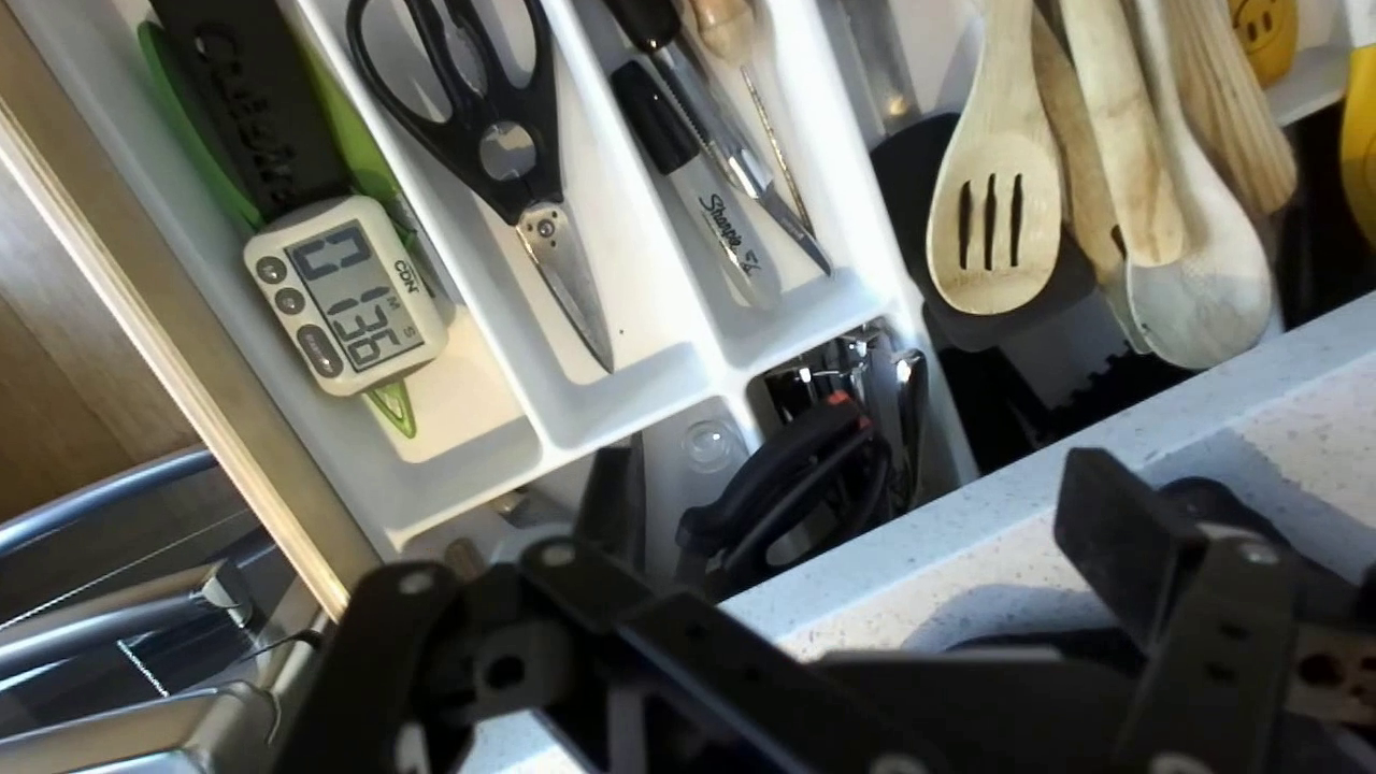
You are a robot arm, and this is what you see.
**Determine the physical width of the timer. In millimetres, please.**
64mm

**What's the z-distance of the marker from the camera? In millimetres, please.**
383mm

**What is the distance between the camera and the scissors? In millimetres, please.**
361mm

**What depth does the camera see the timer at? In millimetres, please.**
357mm

